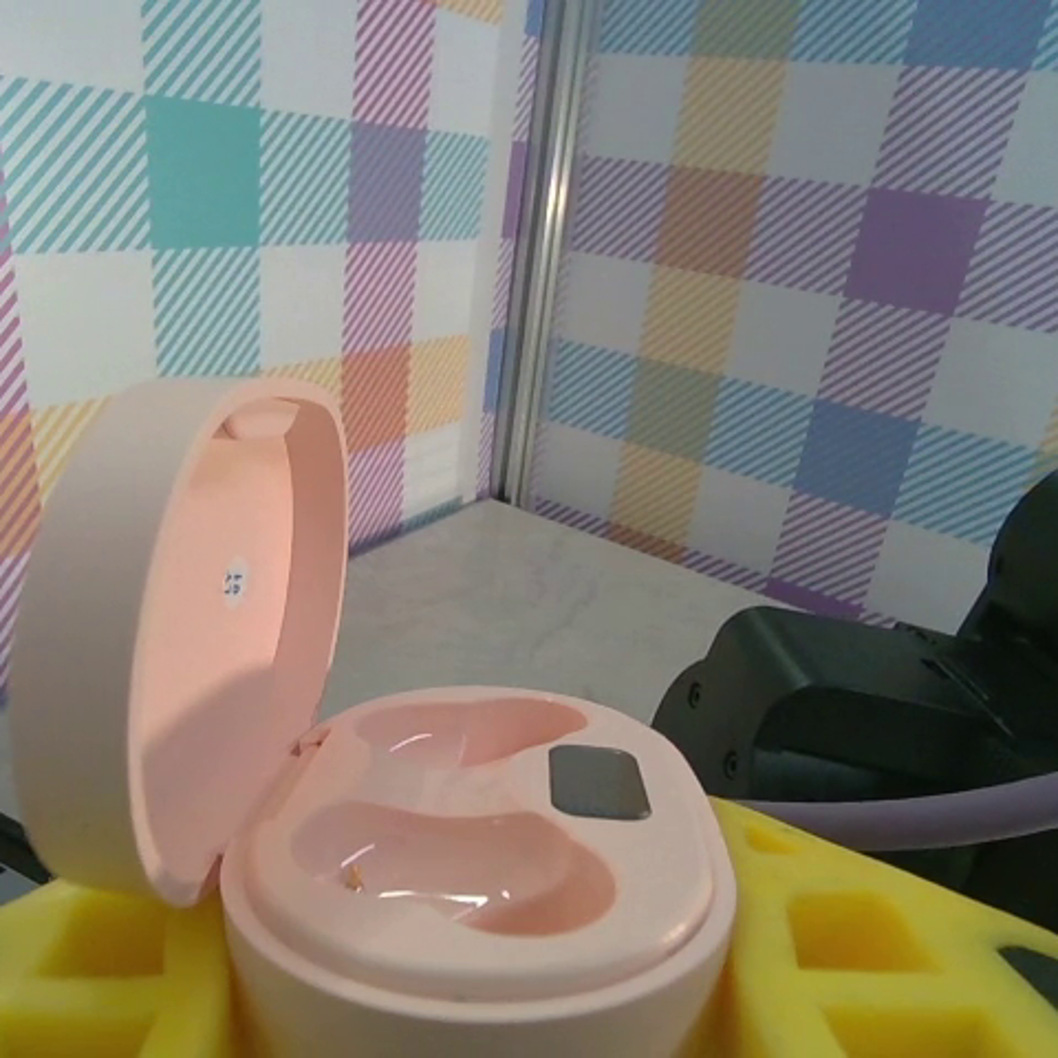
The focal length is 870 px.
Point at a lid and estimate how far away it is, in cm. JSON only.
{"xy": [188, 563], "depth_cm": 7.6}
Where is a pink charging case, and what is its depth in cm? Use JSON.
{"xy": [428, 860], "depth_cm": 6.8}
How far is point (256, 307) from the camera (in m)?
0.620
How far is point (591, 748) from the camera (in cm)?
8.4
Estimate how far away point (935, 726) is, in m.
0.184
